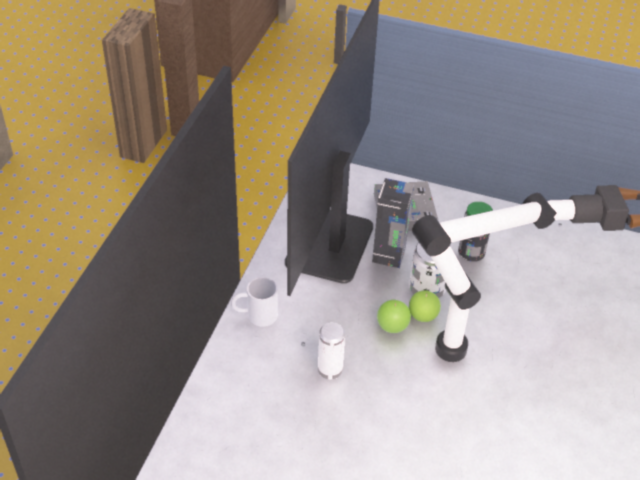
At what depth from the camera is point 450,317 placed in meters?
2.087

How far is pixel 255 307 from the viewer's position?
2.175 meters

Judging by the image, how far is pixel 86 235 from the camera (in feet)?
11.437

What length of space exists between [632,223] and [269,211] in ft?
5.665

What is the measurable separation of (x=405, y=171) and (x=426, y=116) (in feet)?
0.756

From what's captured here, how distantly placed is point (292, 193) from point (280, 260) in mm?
498

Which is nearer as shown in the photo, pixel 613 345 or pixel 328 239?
pixel 613 345

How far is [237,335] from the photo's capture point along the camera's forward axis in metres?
2.198

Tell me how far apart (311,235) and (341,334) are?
0.237 m

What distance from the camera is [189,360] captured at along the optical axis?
281.0cm

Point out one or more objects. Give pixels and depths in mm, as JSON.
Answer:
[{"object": "box", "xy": [392, 222], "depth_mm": 2250}, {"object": "mug", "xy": [260, 301], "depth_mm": 2156}]

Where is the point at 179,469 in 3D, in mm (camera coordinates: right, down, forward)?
(-277, 453, 1962)

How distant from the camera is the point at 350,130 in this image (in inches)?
89.74

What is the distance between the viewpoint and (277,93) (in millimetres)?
4073

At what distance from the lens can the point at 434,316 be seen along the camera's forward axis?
86.92 inches

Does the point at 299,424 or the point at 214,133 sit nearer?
the point at 299,424

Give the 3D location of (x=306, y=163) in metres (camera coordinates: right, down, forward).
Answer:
(-0.026, -0.149, 1.932)
